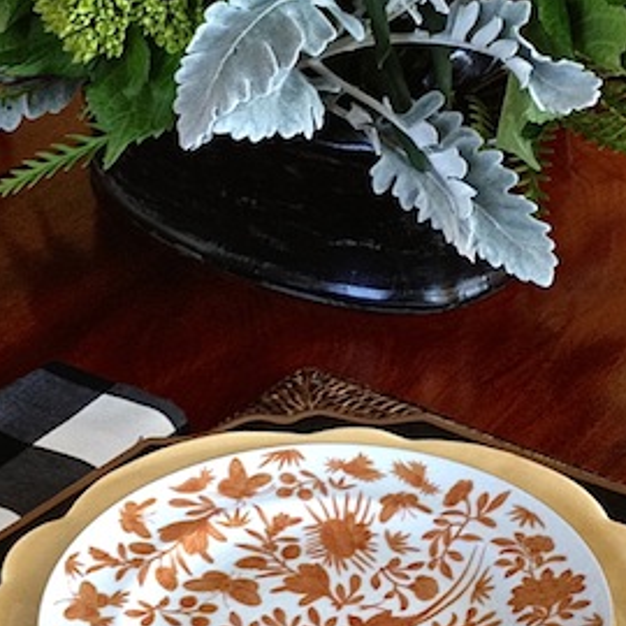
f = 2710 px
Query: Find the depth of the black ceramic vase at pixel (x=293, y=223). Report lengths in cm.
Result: about 148 cm
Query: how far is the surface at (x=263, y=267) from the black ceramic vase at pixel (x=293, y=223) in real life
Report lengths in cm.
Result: about 3 cm
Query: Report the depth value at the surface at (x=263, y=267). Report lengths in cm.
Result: about 149 cm
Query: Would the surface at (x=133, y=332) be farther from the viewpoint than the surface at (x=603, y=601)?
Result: yep
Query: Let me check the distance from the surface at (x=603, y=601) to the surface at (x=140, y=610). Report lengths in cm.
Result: about 20 cm
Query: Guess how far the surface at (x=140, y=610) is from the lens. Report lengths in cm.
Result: about 116 cm
